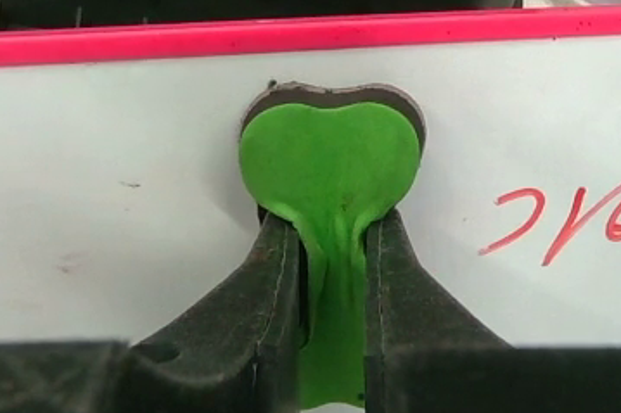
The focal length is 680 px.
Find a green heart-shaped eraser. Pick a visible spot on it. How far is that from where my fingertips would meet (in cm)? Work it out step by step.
Where the fingertips would meet: pixel (343, 225), depth ≈ 14.9 cm
Green heart-shaped eraser: pixel (329, 151), depth ≈ 12.7 cm
Forward = object depth - fingertip depth = 12.7 - 14.9 = -2.2 cm
Right of the fingertips ≈ -0.2 cm
Down from the fingertips ≈ -1.7 cm
Distance = sqrt(forward^2 + right^2 + down^2) = sqrt((-2.2)^2 + (-0.2)^2 + (-1.7)^2) = 2.8 cm
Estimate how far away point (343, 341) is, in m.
0.131
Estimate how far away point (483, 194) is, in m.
0.155
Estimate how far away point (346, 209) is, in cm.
12.9
